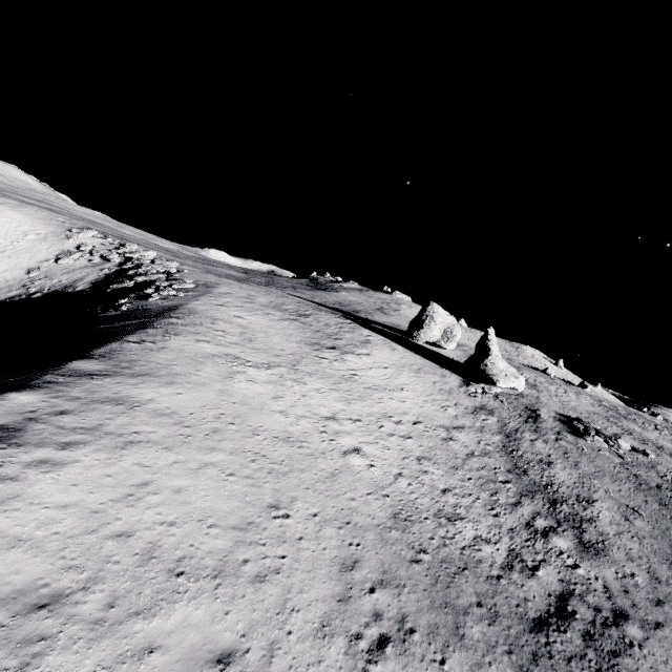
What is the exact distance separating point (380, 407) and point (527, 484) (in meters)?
11.2

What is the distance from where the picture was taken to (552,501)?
21.9 metres

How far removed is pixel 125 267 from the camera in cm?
4303

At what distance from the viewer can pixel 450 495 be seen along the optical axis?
64.4 feet

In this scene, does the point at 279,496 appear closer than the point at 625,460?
Yes

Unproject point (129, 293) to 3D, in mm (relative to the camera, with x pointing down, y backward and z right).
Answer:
(-4366, -34500, -21185)

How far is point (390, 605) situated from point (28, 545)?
10.8 metres

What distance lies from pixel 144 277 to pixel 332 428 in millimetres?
29385

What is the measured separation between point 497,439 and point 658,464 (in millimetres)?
15371

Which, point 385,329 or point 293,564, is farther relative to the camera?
point 385,329

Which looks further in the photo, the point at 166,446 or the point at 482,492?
the point at 482,492

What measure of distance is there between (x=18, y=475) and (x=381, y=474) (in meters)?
15.5

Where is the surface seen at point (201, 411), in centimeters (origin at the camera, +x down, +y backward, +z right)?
(383, -1712, -688)

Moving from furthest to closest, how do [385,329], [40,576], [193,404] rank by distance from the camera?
[385,329], [193,404], [40,576]

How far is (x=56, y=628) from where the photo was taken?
720 centimetres

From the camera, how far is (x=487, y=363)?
126ft

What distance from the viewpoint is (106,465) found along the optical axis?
11633 mm

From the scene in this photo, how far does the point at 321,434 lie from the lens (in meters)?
20.3

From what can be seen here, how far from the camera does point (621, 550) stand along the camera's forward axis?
19.0 metres

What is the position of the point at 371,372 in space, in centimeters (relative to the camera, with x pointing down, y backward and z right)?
(352, -3262, 342)

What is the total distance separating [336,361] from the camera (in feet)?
105

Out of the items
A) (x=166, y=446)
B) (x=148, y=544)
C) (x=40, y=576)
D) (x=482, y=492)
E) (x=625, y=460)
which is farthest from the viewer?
(x=625, y=460)

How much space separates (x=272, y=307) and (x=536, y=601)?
34.6m
